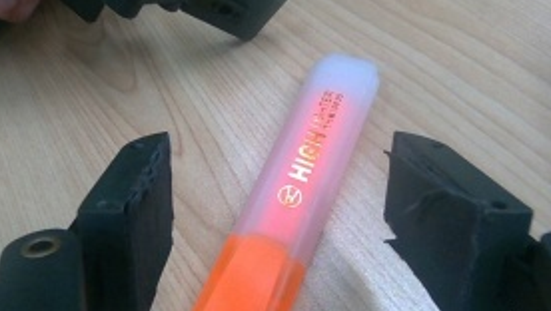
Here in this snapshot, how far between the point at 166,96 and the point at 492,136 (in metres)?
0.122

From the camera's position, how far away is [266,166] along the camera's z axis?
0.465 feet

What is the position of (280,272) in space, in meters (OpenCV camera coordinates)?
(0.001, 0.032, 0.120)

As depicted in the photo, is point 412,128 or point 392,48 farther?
point 392,48

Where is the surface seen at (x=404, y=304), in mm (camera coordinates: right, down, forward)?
(36, 42, 128)

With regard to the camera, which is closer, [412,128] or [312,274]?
[312,274]

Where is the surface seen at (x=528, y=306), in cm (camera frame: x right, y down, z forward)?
(3.9, 2.3, 7.0)

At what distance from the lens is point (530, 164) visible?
151mm

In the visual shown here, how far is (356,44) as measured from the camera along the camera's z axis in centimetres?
18.6

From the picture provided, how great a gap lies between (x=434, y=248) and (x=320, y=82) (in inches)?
3.28

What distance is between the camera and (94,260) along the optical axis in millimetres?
69

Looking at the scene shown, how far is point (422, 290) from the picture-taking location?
0.130 metres

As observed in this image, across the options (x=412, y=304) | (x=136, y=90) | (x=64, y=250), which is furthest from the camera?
(x=136, y=90)

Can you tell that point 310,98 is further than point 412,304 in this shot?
Yes

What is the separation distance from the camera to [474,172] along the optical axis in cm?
8.3

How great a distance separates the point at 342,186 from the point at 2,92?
0.484ft

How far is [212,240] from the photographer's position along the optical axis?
139 mm

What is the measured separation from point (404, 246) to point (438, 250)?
13mm

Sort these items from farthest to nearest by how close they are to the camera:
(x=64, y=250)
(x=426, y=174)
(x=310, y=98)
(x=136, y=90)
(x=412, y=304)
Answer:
(x=136, y=90) > (x=310, y=98) > (x=412, y=304) > (x=426, y=174) > (x=64, y=250)

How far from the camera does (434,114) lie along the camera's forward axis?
164 millimetres

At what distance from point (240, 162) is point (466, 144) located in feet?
0.259

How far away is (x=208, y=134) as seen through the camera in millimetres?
162

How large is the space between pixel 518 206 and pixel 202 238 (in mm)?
93
